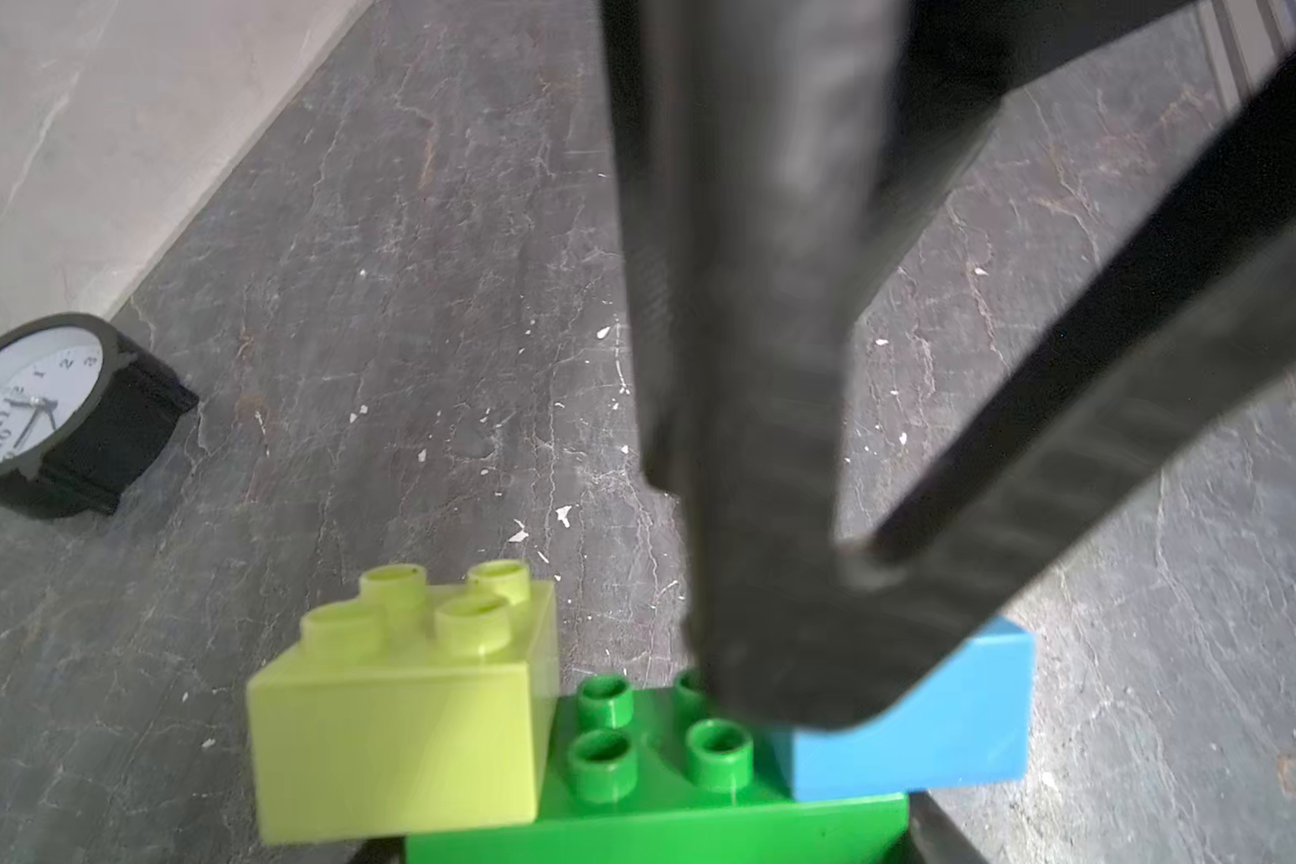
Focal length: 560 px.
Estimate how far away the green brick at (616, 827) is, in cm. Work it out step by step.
Real span ≈ 6.2 cm
Opposite edges: (407, 852), (900, 794)
Apparent span = √((900 − 407)² + (852 − 794)²) = 496 px
Distance from the camera = focal length × real span / apparent span = 560 × 6.2 / 496 = 7.0 cm
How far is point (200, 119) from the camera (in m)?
0.445
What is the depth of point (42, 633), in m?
0.280
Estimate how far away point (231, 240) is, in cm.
40.0
